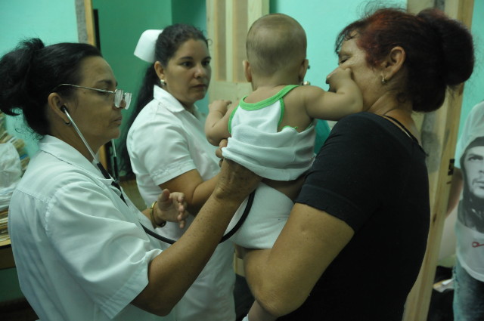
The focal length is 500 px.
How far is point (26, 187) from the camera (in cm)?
83.7
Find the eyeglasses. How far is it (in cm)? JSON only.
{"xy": [116, 94], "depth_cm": 99.4}
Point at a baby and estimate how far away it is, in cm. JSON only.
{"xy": [277, 122], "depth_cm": 87.2}
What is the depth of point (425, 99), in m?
0.86
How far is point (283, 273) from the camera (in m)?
0.73
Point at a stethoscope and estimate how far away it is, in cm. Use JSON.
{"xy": [118, 187], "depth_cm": 101.0}
